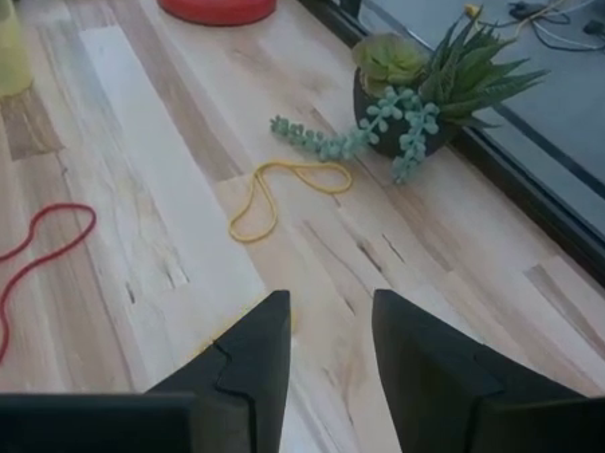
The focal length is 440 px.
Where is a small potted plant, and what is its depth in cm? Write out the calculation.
Pixel: (421, 90)
Edge pixels: (358, 43), (446, 143)
Span in the image = √((446 - 358)² + (143 - 43)²) = 133 px
Real span ≈ 10.8 cm
Depth = focal length × real span / span in the image = 440 × 10.8 / 133 = 35.7 cm
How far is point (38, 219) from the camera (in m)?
0.311
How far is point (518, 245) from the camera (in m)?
0.339
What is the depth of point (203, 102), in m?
0.412
